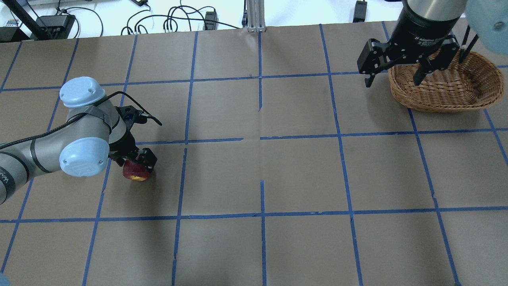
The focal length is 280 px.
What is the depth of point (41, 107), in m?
0.987
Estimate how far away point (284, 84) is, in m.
0.959
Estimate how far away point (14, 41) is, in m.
1.131
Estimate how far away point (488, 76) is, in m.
0.871
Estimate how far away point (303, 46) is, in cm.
103.0
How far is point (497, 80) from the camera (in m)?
0.849
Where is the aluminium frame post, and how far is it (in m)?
(255, 9), 0.974 m
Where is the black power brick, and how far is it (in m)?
(360, 13), 1.154 m
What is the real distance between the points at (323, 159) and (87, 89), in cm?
63.5
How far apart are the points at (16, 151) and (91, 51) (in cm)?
73.5
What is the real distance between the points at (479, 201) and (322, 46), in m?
0.688
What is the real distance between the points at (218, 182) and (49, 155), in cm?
43.2
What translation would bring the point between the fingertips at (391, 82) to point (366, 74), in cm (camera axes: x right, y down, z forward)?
-5.8, -0.8, -2.5
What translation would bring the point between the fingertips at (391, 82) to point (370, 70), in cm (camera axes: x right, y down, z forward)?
-5.8, -1.1, -4.3
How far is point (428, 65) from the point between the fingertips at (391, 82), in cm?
7.6
